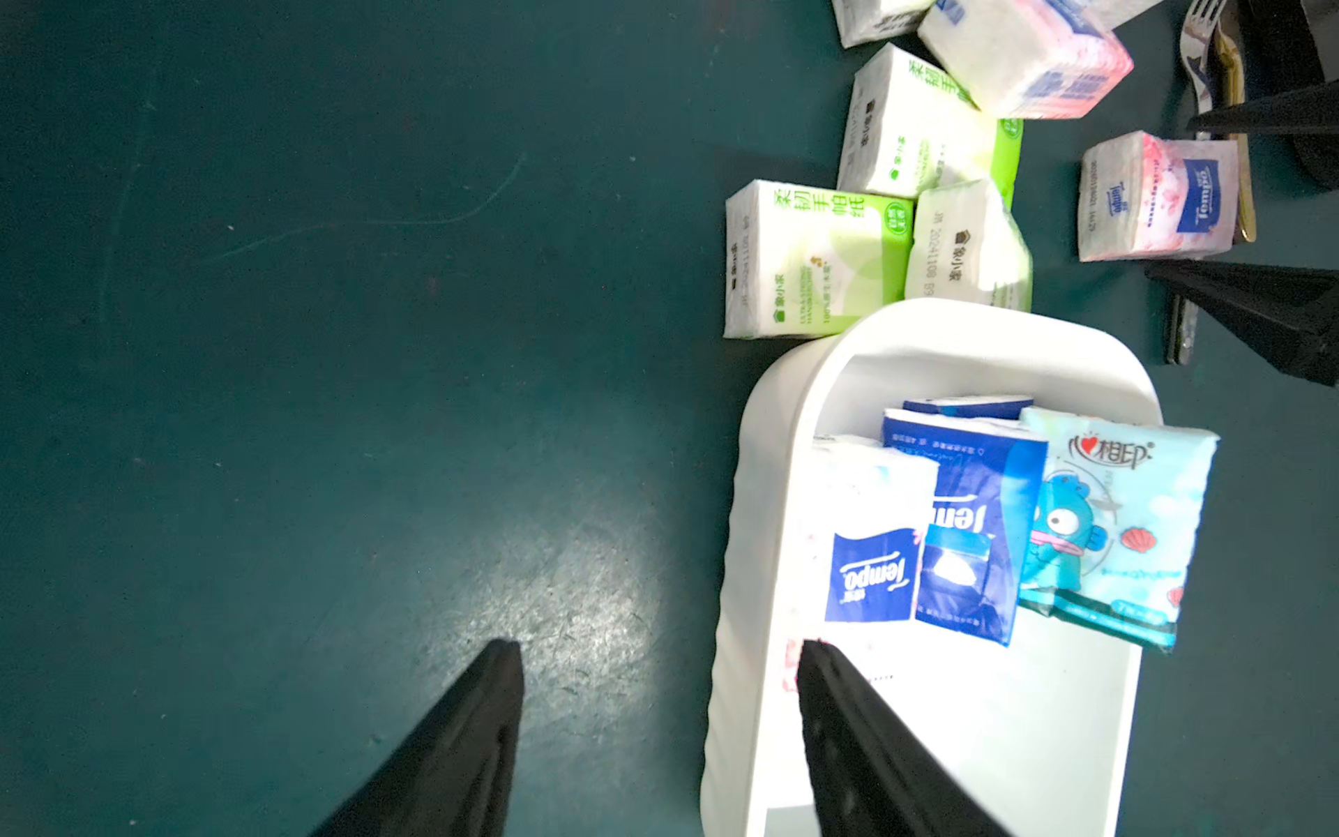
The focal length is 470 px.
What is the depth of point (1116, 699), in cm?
18.8
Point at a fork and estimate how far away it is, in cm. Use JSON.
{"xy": [1183, 321], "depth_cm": 26.0}
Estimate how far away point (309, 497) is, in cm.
15.8
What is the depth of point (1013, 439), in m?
0.164
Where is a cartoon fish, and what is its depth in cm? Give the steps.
Position in the image: (1067, 533)
Edges: (1058, 587), (1081, 480)
Size in pixels = sqrt((1081 - 1058)^2 + (587 - 480)^2) = 109 px
Real size: about 3.6 cm
Distance from the camera = focal length * real size / size in pixels = 470 * 3.6 / 109 = 15.5 cm
